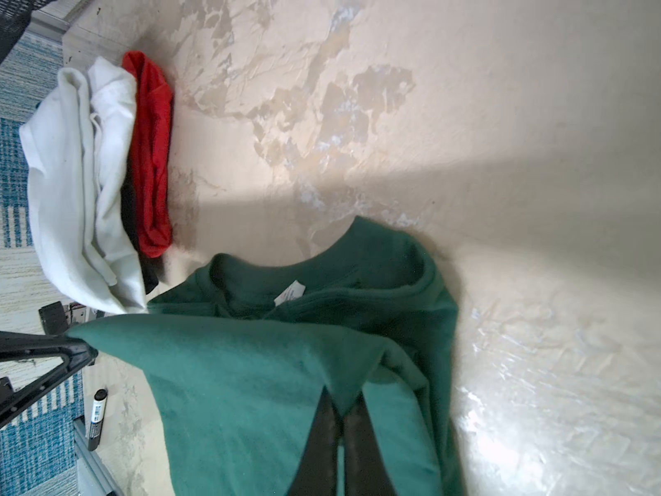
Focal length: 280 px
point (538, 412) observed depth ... 0.125 metres
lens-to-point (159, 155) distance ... 0.289 metres
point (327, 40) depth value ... 0.174 metres
